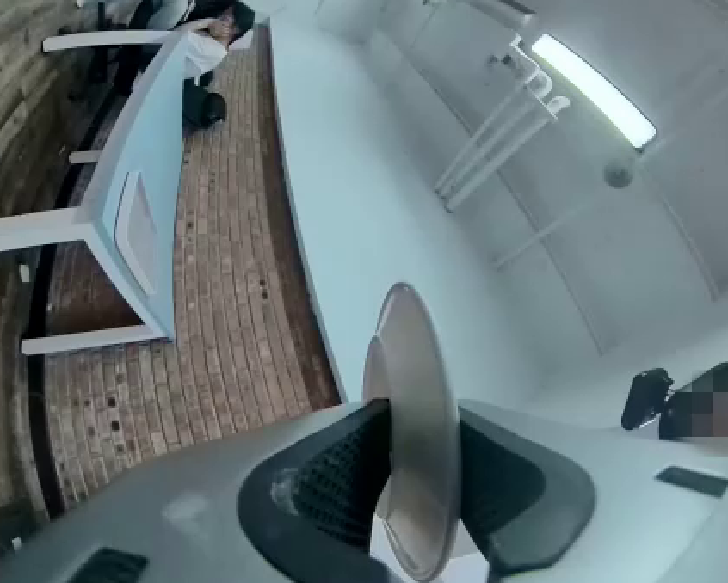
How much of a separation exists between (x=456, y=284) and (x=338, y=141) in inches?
59.38

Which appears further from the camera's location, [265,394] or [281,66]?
[281,66]

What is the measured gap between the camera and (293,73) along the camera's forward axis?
7.289 ft

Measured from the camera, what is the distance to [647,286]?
1215 millimetres

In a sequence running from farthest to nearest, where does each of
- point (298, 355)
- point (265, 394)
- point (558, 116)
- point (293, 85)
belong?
point (293, 85)
point (558, 116)
point (298, 355)
point (265, 394)

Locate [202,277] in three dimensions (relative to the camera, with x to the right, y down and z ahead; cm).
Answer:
(-82.5, -6.1, 125.6)

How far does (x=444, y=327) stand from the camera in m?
1.600

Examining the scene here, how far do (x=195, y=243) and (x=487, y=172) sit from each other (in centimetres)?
207.7

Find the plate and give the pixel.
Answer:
(415, 430)

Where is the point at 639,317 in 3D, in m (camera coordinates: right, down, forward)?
(1.981, 0.229, 1.282)

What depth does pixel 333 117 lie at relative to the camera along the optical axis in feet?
6.921

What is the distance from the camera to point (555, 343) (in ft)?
5.776

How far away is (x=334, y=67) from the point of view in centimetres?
266.7

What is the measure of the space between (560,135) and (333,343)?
2.349 metres

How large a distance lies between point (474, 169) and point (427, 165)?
59.7 cm

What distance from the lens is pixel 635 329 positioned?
4.281 feet

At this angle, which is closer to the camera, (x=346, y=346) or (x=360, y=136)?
(x=346, y=346)

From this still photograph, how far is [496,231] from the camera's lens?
2099 mm
